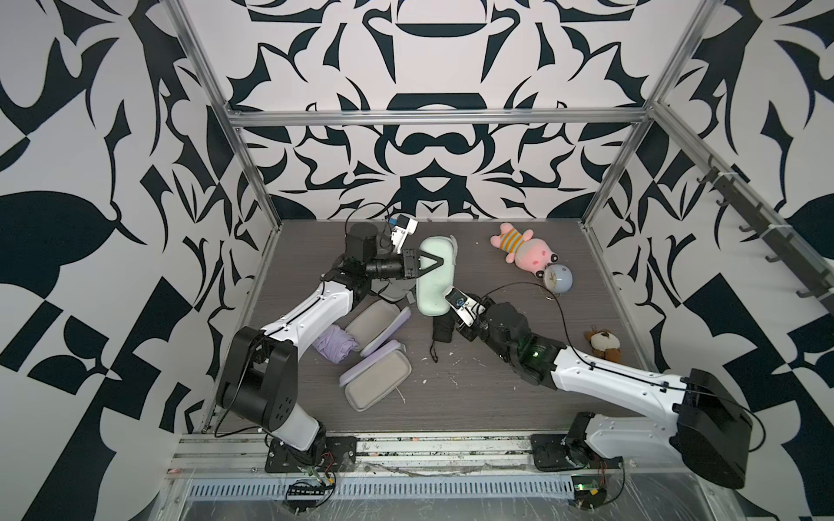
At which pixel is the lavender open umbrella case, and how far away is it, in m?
(372, 379), 0.853 m
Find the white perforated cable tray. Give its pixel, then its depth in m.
(375, 490), 0.713 m
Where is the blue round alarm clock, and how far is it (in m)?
(558, 279), 0.973 m
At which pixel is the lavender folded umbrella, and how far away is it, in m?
(333, 341), 0.870 m
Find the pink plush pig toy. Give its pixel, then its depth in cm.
(521, 248), 107.0 cm
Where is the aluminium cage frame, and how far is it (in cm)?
(645, 118), 93.6 cm
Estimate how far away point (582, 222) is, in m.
1.254
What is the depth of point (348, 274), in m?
0.656
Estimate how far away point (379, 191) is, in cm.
116.7
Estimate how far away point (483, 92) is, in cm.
90.8
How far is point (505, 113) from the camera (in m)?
0.964
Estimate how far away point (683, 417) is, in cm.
42.1
